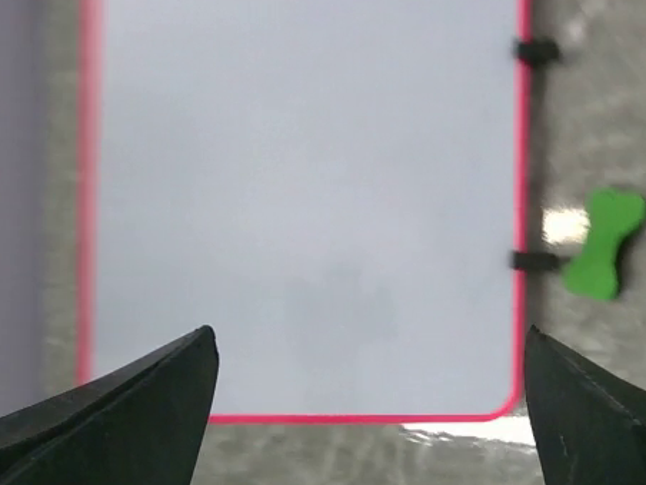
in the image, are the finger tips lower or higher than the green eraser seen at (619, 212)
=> lower
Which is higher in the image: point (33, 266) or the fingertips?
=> point (33, 266)
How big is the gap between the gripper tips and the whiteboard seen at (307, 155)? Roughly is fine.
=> 31 centimetres
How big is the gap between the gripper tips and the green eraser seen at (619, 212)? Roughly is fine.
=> 27 centimetres
